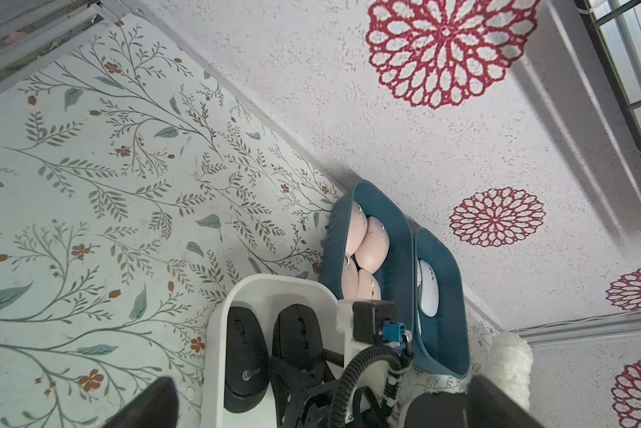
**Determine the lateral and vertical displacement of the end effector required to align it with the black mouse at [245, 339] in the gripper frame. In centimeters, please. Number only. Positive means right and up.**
(-8.5, -16.4)

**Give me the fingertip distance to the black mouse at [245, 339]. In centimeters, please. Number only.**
25.1

